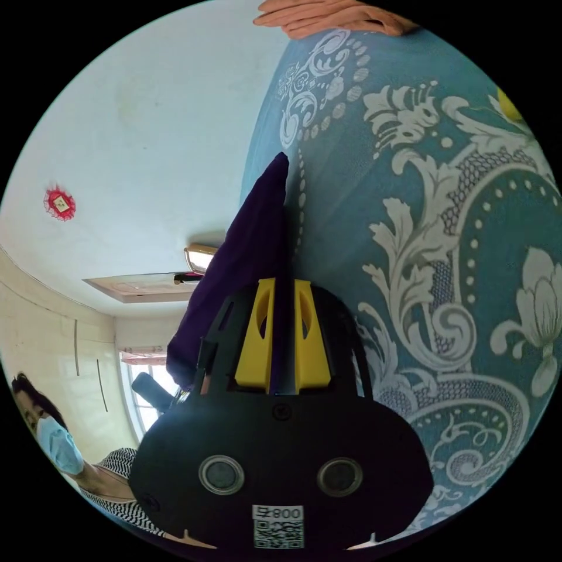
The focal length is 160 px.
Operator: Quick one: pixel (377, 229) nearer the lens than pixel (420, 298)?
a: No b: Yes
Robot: a
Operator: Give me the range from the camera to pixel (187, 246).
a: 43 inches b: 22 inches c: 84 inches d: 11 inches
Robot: a
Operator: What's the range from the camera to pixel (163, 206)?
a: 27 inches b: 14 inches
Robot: a
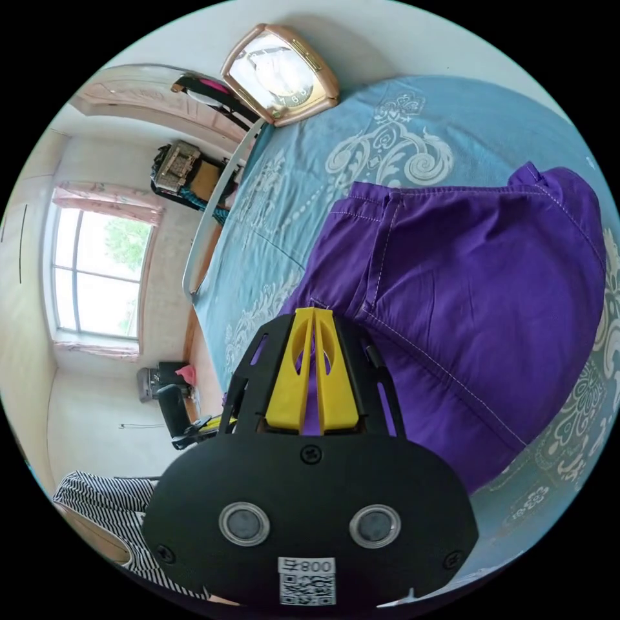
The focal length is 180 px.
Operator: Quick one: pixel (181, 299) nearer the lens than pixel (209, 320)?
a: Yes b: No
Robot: b
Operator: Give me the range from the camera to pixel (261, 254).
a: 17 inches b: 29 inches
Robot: a
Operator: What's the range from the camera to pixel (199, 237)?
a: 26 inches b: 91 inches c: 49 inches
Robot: a
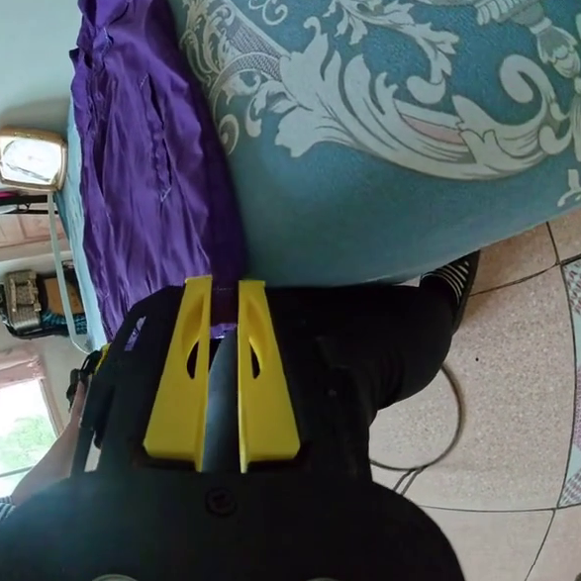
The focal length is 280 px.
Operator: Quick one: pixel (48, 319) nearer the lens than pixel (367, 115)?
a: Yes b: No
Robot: b
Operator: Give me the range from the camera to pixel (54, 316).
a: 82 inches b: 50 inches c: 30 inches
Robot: a
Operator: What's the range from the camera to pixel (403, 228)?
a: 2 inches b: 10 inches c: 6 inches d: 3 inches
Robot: c
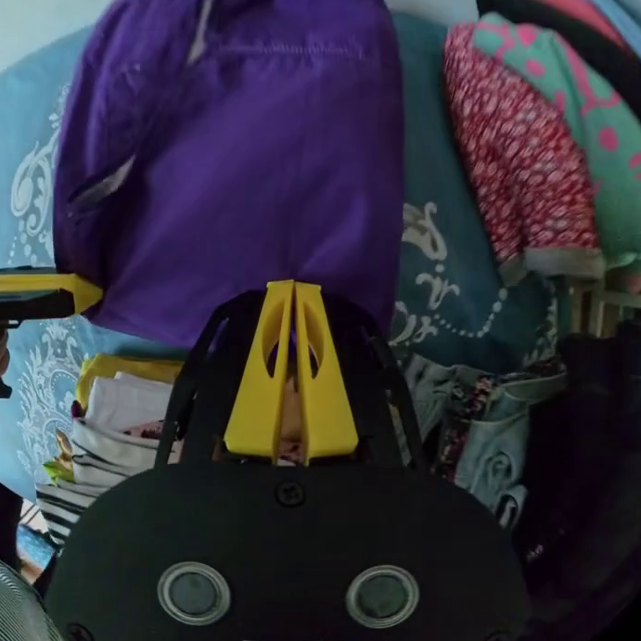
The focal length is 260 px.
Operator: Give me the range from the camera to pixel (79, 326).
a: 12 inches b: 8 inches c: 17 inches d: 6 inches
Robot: a
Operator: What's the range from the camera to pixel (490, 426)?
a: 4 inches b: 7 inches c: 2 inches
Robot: b
